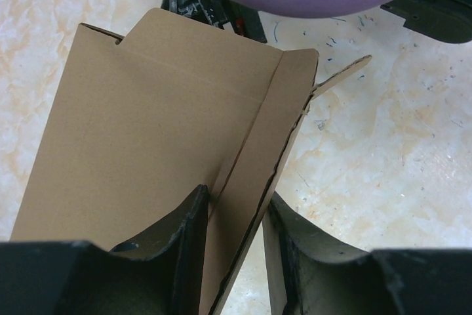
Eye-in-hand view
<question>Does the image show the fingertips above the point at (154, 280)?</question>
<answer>Yes.</answer>
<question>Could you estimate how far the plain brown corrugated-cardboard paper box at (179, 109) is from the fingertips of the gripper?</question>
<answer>About 5.9 cm.</answer>
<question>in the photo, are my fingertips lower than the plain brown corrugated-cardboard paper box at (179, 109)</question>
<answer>Yes.</answer>
